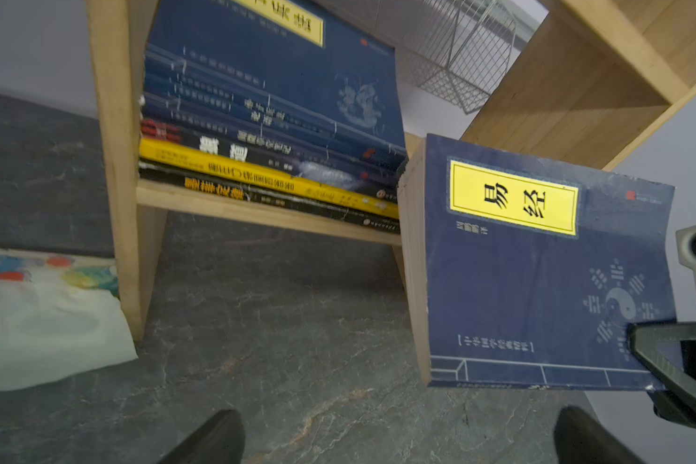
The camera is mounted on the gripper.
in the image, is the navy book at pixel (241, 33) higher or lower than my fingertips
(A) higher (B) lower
A
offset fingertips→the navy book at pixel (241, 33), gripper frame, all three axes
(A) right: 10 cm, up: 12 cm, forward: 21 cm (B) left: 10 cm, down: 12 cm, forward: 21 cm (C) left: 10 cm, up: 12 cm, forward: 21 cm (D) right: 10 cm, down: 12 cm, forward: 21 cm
C
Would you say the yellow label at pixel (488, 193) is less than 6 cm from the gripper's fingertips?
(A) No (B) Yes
A
